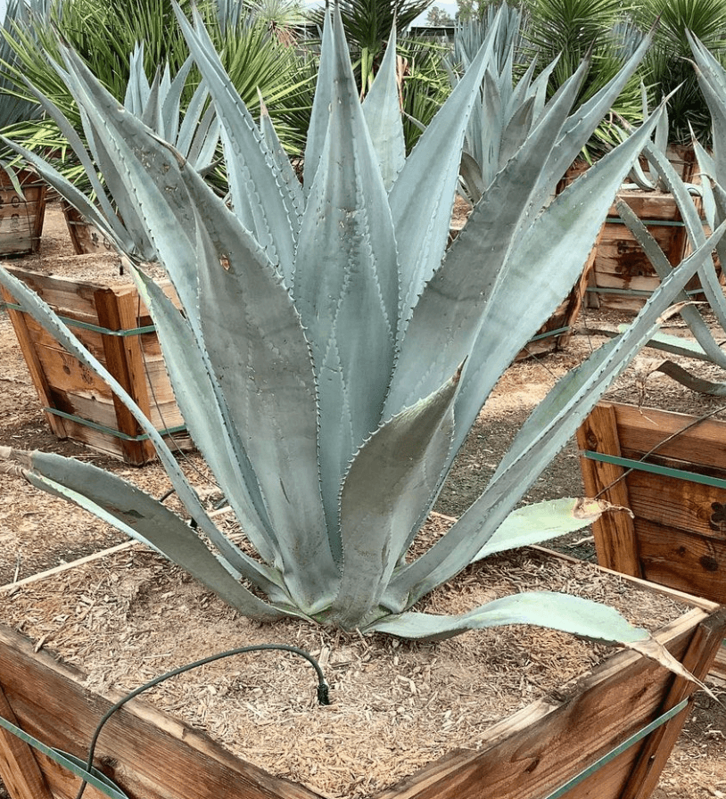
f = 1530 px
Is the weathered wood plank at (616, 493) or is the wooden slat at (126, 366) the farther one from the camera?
The wooden slat is the farther one.
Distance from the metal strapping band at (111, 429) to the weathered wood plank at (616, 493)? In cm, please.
That's roughly 180.2 centimetres.
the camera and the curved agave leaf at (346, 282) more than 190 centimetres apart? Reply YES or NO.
YES
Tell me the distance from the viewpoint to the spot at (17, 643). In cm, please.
Around 293.7 centimetres.
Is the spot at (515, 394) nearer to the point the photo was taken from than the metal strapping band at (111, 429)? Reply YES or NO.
NO
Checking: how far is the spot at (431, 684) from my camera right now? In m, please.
The depth is 2.845 metres.
